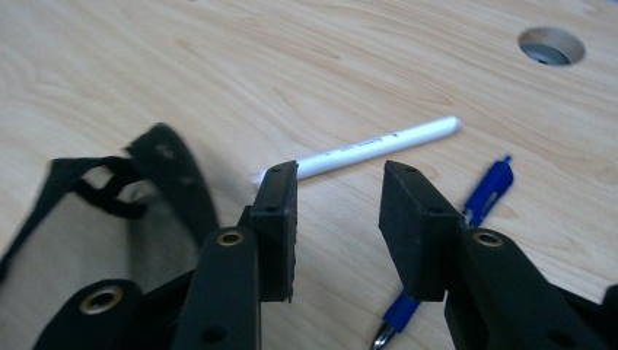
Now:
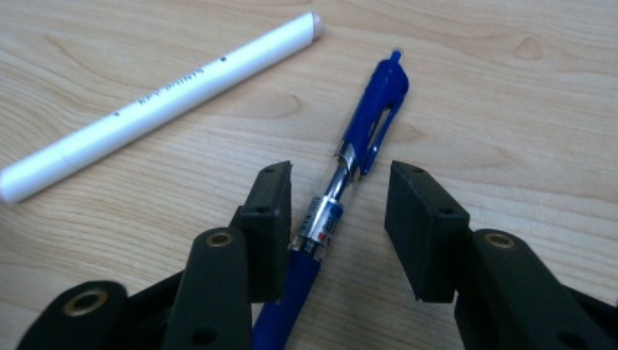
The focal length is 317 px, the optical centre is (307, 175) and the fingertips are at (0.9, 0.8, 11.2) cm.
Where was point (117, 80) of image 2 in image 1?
[318, 128]
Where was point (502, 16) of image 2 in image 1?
[592, 146]
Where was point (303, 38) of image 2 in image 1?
[446, 132]
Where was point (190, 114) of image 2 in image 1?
[364, 162]
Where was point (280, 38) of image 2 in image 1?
[432, 129]
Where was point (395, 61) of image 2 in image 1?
[506, 162]
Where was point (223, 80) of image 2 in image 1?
[391, 148]
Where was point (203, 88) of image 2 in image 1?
[379, 150]
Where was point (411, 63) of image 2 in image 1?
[517, 164]
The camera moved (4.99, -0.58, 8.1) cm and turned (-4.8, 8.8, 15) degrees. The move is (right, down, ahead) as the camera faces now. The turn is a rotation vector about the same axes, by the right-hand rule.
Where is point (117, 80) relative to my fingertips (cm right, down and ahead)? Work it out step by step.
Match in image 1: (318, 128)
Lens distortion: small
With the camera's turn undone = (318, 128) rotated by (4.8, -8.8, -15) degrees = (253, 105)
Parallax in x = 253 − 117 = 136 px
Pixels from centre = 253 − 307 = -54 px
Depth = (focal length × move right − pixels from centre × move ahead) / parallax = (317 × 4.99 − (-54) × 8.1) / 136 = (1581.83 − (-437.4)) / 136 = 2019.23 / 136 = 14.8 cm
Right of the camera = (x − centre x) × depth / focal length = (117 − 307) × 14.8 / 317 = -8.9 cm
Down from the camera = (y − centre y) × depth / focal length = (80 − 175) × 14.8 / 317 = -4.4 cm
From the fingertips = (right, down, depth) − fingertips = (-8.9, -4.4, 14.8) − (0.9, 0.8, 11.2) = (-9.8, -5.2, 3.6) cm
Is that point where the fingertips would close? no
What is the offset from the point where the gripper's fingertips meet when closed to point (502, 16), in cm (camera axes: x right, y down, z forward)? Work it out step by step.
Match in image 1: (592, 146)
Lens distortion: small
With the camera's turn undone = (592, 146) rotated by (4.8, -8.8, -15) degrees = (501, 63)
Parallax in y = 63 − 16 = 47 px
Pixels from centre = 63 − 175 = -112 px
Depth = (focal length × move down − pixels from centre × move ahead) / parallax = (317 × (-0.58) − (-112) × 8.1) / 47 = (-183.86 − (-907.2)) / 47 = 723.34 / 47 = 15.4 cm
Right of the camera = (x − centre x) × depth / focal length = (502 − 307) × 15.4 / 317 = 9.5 cm
Down from the camera = (y − centre y) × depth / focal length = (16 − 175) × 15.4 / 317 = -7.7 cm
From the fingertips = (right, down, depth) − fingertips = (9.5, -7.7, 15.4) − (0.9, 0.8, 11.2) = (8.6, -8.5, 4.2) cm
Is that point where the fingertips would close? no
